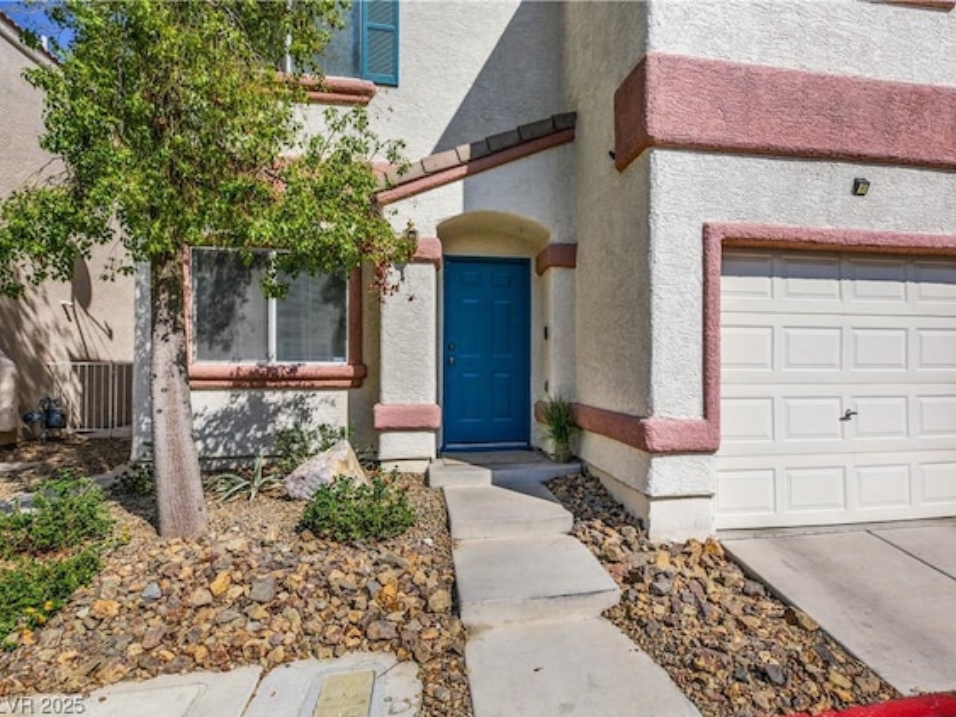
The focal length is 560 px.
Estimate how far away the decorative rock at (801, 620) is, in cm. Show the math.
Edge pixels: (784, 611), (819, 629)
Real size ~ 25.2 cm
Size in pixels = sqrt((819 - 784)**2 + (629 - 611)**2) = 39 px
Distance from the camera = focal length * real size / size in pixels = 560 * 25.2 / 39 = 361.8 cm
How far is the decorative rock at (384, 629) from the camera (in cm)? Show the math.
Edge pixels: (365, 630), (397, 628)
Real size ~ 19.8 cm
Size in pixels = sqrt((397 - 365)**2 + (630 - 628)**2) = 32 px
Distance from the camera = focal length * real size / size in pixels = 560 * 19.8 / 32 = 346.5 cm
